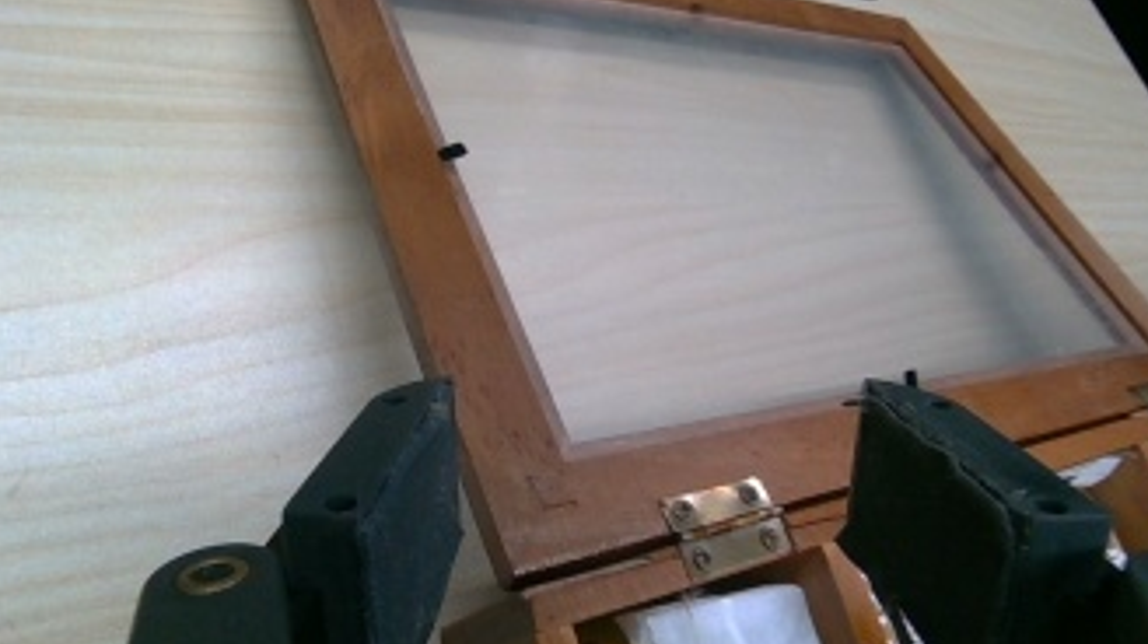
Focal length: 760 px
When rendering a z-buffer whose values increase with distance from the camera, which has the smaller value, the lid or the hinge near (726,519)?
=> The hinge.
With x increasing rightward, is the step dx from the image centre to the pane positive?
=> Yes.
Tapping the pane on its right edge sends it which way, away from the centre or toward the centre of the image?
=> Toward the centre.
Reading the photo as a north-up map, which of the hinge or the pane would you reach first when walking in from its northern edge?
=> The pane.
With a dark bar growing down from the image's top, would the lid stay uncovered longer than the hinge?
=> No.
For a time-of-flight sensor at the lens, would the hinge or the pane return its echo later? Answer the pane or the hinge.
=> The pane.
